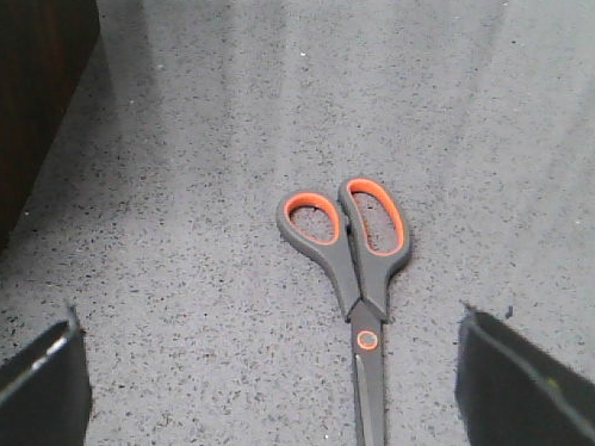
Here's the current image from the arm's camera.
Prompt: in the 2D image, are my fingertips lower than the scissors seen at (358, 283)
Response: Yes.

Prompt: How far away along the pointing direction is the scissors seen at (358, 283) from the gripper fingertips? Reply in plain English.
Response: The gripper's remaining advance to be level with the scissors seen at (358, 283) is 18.0 centimetres.

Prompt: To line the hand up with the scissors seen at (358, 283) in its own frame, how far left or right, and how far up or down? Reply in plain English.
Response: The sideways and vertical offset from the gripper's axis to the scissors seen at (358, 283) is 4.7 centimetres right and 8.3 centimetres down.

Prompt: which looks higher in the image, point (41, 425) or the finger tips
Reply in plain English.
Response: The finger tips are higher in the image.

